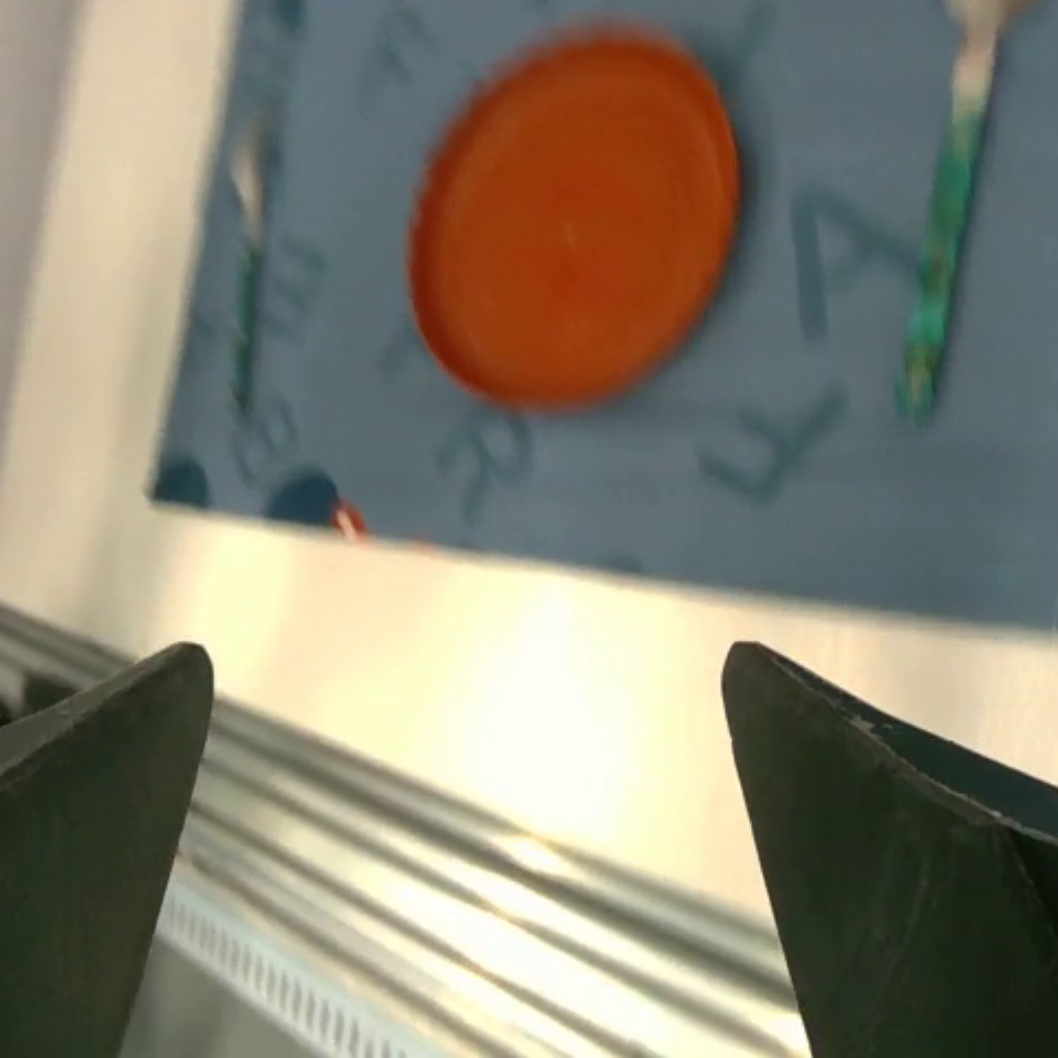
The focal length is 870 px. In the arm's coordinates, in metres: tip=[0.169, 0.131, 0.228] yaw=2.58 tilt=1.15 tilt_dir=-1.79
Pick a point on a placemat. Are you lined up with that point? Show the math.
Placemat: at (763, 468)
Going straight down, the gripper lands at: (821, 668)
Offset right in the image ≈ -0.017 m
Offset up in the image ≈ 0.079 m
Image right, in the arm's axes = (cos(yaw), sin(yaw)) = (cos(2.58), sin(2.58)) = (-0.846, 0.533)
Image up, in the arm's axes = (-sin(yaw), cos(yaw)) = (-0.533, -0.846)
Move = offset right × image right + offset up × image up = -0.017 × (-0.846, 0.533) + 0.079 × (-0.533, -0.846) = (-0.028, -0.076) m
Target = tip + move = (0.169, 0.131) + (-0.028, -0.076) = (0.141, 0.055) m
Distance to move = √((-0.028)² + (-0.076)²) = 0.081 m
Lined up (within 0.02 m)? 0.081 ≥ 0.02, so no
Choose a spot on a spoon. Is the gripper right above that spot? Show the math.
Spoon: at (935, 303)
Going straight down, the gripper lands at: (821, 668)
Offset right in the image ≈ 0.050 m
Offset up in the image ≈ 0.131 m
Image right, in the arm's axes = (cos(yaw), sin(yaw)) = (cos(2.58), sin(2.58)) = (-0.846, 0.533)
Image up, in the arm's axes = (-sin(yaw), cos(yaw)) = (-0.533, -0.846)
Move = offset right × image right + offset up × image up = 0.050 × (-0.846, 0.533) + 0.131 × (-0.533, -0.846) = (-0.112, -0.084) m
Target = tip + move = (0.169, 0.131) + (-0.112, -0.084) = (0.057, 0.047) m
Distance to move = √((-0.112)² + (-0.084)²) = 0.140 m
Lined up (within 0.02 m)? 0.140 ≥ 0.02, so no
